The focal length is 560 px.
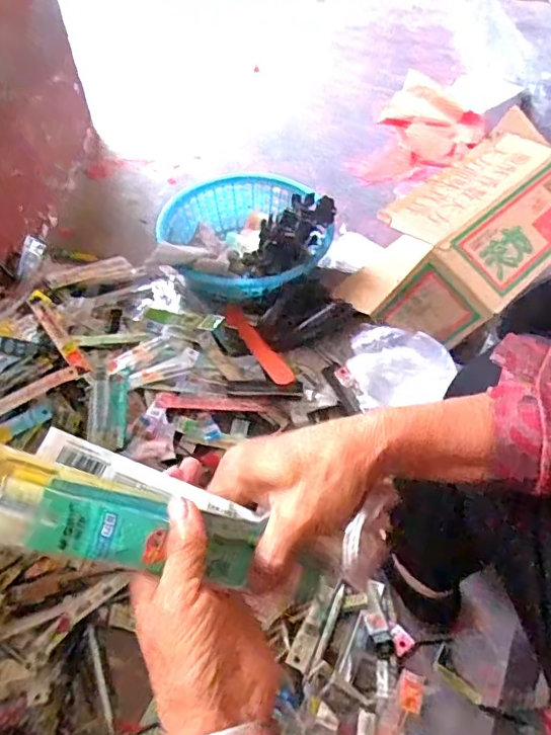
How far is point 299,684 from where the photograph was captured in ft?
2.165

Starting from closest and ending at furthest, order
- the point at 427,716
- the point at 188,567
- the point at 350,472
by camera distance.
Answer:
the point at 188,567 → the point at 350,472 → the point at 427,716

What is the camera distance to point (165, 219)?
1088 mm

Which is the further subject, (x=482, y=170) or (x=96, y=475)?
(x=482, y=170)

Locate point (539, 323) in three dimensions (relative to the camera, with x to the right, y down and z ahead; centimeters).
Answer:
(41.9, -7.0, 89.0)

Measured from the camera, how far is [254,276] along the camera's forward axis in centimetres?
94.2

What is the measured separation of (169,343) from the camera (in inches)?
36.53

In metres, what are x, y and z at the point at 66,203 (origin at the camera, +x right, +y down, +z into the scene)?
(-0.470, -0.367, 1.259)

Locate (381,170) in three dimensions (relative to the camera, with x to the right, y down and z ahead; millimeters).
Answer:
(249, -464, 1320)

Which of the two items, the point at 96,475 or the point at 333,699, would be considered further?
the point at 333,699

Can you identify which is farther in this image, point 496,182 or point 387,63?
point 387,63

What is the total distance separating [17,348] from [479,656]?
2.525ft

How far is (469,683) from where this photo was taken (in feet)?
2.153

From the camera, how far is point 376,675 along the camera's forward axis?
2.146 feet

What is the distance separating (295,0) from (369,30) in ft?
0.912

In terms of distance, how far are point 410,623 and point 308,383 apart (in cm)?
38.0

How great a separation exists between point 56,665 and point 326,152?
118.5 cm

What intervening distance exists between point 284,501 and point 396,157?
46.75 inches

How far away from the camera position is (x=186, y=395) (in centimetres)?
87.4

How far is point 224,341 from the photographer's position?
940mm

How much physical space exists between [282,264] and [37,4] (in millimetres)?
756

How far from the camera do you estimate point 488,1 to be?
5.026 feet

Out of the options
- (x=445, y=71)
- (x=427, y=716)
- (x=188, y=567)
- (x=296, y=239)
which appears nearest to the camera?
(x=188, y=567)
